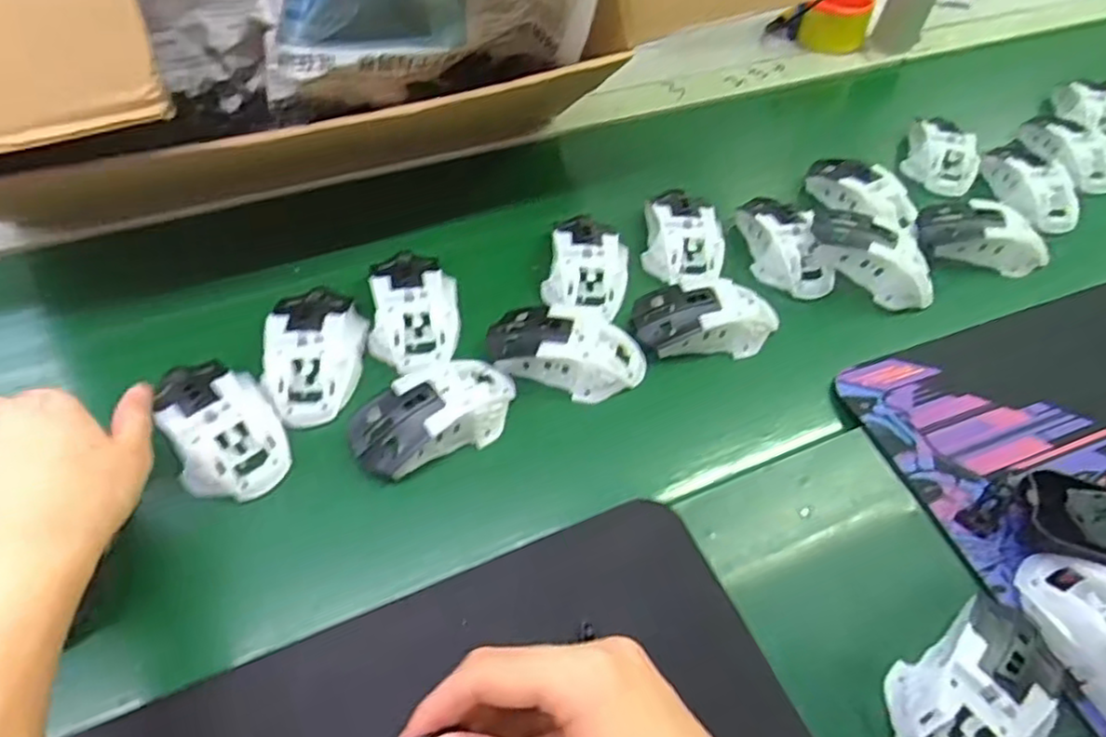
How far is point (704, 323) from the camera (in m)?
0.51
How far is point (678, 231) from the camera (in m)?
0.56
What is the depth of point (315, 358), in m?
0.47
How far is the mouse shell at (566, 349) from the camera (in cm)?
50.0
